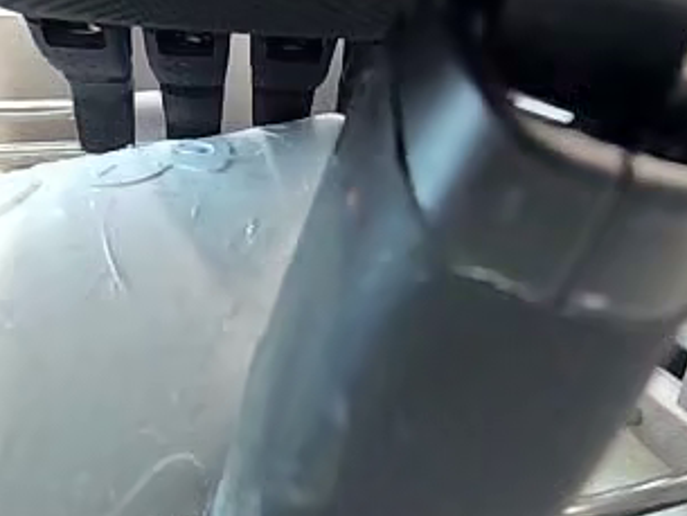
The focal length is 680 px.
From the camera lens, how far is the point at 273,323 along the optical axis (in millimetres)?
72

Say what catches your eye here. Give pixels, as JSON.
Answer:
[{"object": "white cup", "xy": [32, 372]}]

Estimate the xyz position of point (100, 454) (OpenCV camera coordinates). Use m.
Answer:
(-0.029, 0.023, 0.082)

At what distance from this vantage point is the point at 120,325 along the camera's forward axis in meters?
0.09

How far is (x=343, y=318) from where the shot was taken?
62 mm

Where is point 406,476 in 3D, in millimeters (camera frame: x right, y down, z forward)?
(5, 19, 64)

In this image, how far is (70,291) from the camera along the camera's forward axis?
84mm

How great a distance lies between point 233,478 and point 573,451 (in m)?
0.04

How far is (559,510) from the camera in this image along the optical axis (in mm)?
71

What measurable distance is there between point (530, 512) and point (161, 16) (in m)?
0.06

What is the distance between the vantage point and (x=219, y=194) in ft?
0.33

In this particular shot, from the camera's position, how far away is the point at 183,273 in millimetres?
90

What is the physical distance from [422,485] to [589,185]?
1.20 inches

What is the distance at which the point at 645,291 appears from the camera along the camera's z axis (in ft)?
0.19
